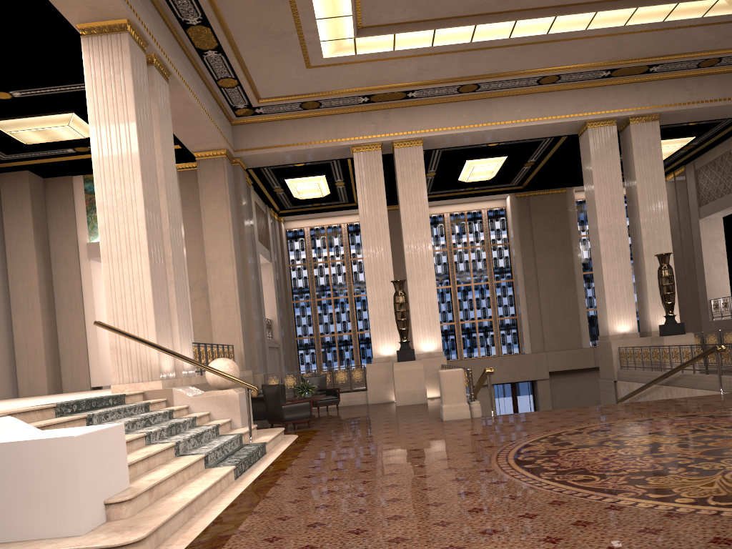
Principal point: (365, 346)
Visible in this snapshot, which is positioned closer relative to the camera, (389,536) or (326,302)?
(389,536)

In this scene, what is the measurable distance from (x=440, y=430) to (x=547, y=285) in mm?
14528

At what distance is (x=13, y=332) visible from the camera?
14965 millimetres

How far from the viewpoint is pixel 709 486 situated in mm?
4487

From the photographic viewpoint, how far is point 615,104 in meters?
15.2

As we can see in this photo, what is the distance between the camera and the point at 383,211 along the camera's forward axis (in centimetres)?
1551

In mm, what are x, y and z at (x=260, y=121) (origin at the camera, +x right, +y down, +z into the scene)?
(-2584, -5513, 15437)

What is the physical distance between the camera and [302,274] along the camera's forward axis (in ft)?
75.2

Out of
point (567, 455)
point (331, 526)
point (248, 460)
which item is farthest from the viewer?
point (248, 460)

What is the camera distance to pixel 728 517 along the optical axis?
371 cm

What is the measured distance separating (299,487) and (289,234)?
59.3 feet

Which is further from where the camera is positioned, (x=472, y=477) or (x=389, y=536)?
(x=472, y=477)

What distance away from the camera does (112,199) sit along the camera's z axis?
30.0 ft

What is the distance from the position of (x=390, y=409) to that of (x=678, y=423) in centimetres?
655

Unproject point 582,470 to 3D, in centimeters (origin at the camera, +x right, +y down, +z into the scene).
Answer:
(188, 106, 544)

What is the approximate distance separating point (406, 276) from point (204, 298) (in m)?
5.04

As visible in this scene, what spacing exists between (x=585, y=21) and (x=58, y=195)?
1273cm

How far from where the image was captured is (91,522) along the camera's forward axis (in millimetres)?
4323

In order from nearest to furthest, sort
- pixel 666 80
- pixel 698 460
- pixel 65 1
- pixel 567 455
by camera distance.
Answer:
1. pixel 698 460
2. pixel 567 455
3. pixel 65 1
4. pixel 666 80

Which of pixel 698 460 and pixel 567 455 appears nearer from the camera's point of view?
pixel 698 460

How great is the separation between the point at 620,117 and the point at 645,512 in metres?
13.9

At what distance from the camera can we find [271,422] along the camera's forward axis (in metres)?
11.0

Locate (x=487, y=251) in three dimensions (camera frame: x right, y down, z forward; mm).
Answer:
(4380, -3453, 22765)
